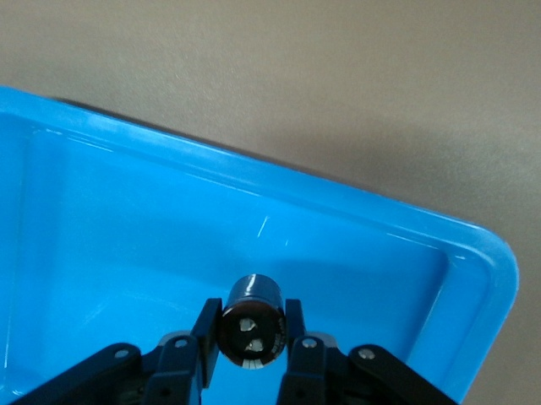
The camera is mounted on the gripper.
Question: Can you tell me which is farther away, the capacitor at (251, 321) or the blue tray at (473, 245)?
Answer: blue tray

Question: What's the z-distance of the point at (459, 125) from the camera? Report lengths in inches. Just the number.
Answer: 7.5

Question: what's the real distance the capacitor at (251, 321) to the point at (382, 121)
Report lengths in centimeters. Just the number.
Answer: 13.6

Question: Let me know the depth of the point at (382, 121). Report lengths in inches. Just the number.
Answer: 7.7

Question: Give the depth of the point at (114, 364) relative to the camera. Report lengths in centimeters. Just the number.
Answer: 10.3

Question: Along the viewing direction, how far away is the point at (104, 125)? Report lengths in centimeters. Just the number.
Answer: 17.6

